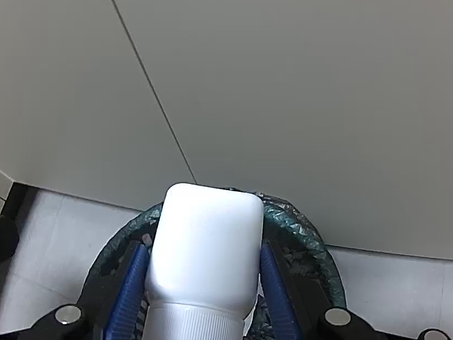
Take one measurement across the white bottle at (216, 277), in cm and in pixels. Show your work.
Real span ≈ 3.9 cm
Edges: (148, 267), (256, 284)
Span in pixels = √((256 - 148)² + (284 - 267)²) = 109 px
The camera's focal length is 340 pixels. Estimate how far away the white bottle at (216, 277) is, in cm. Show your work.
Distance from the camera = focal length × real span / span in pixels = 340 × 3.9 / 109 = 12.2 cm
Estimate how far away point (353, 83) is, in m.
0.175
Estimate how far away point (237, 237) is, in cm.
12.1
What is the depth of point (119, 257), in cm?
36.8
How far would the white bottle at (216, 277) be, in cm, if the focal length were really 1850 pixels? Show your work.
Distance from the camera = focal length × real span / span in pixels = 1850 × 3.9 / 109 = 66.2 cm
